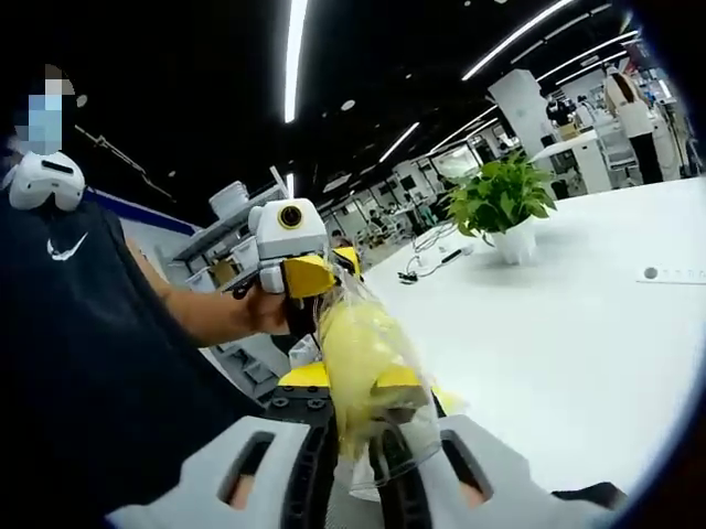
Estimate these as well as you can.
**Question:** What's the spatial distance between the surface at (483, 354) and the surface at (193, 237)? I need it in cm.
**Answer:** 233 centimeters.

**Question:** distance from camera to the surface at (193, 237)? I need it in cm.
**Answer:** 182 centimeters.

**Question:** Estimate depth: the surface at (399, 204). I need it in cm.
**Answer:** 595 centimeters.

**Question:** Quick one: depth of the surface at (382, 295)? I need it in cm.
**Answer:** 107 centimeters.

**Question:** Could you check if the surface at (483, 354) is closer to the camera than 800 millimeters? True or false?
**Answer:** True.

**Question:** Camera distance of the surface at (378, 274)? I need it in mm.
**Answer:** 1445 millimeters.

